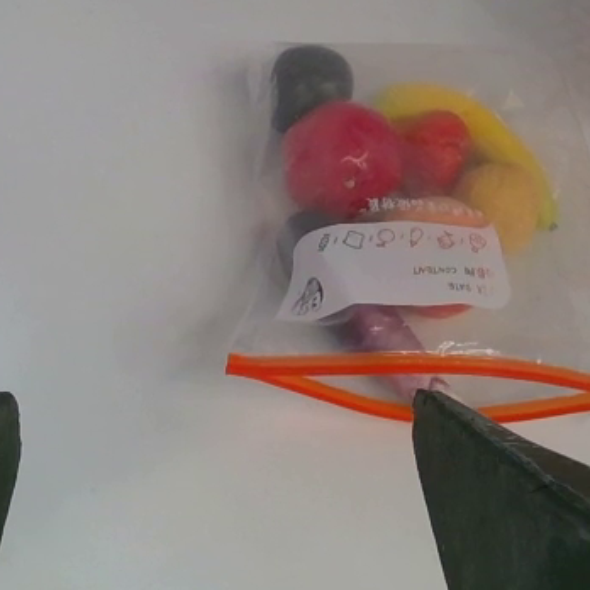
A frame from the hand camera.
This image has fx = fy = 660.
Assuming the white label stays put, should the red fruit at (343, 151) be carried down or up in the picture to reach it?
Down

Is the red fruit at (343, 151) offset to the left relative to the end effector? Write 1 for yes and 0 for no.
0

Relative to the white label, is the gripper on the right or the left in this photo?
Left

